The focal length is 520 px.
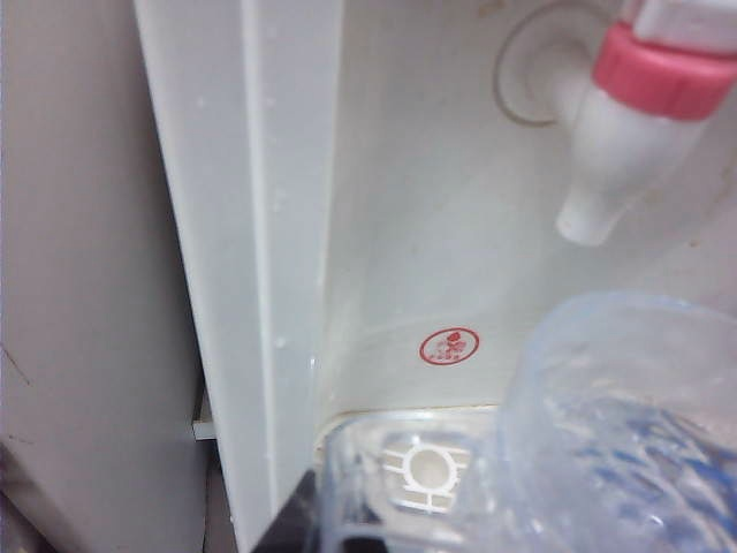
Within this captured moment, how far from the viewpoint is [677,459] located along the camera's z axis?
7.79 inches

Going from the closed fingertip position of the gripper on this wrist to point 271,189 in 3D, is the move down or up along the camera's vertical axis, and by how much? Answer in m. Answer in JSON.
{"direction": "up", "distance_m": 0.057}

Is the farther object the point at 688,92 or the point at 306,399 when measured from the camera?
the point at 306,399

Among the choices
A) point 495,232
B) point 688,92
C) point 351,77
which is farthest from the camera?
point 495,232

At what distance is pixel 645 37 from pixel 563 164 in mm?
76

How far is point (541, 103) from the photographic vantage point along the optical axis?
15.0 centimetres

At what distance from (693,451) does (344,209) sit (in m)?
0.16

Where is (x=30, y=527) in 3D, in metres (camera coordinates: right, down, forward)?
(-0.176, 0.126, 0.263)

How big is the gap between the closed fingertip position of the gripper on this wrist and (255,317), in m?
0.06

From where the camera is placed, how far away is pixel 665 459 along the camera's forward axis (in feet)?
0.65

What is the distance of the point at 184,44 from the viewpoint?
0.09m

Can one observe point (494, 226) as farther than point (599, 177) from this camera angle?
Yes

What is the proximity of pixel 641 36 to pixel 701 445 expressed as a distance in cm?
17.3

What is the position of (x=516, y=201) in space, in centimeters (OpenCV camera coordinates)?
(4.6, -2.6, 17.4)

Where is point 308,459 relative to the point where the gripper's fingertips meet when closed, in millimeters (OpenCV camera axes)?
(-18, 32, 106)

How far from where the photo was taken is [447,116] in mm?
150

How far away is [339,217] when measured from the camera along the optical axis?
16.9 cm

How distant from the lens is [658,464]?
0.20 metres

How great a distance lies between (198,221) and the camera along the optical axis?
0.12 meters

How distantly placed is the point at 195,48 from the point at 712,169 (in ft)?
0.54

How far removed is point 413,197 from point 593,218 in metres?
0.06

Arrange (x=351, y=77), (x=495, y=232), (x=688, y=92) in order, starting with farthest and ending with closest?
(x=495, y=232)
(x=351, y=77)
(x=688, y=92)

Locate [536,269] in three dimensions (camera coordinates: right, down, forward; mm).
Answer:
(59, -3, 197)

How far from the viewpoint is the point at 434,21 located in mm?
133

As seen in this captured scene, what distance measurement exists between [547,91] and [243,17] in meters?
0.09

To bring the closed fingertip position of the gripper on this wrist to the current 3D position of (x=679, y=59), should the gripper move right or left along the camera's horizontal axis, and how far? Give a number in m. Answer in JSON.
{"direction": "right", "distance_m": 0.061}
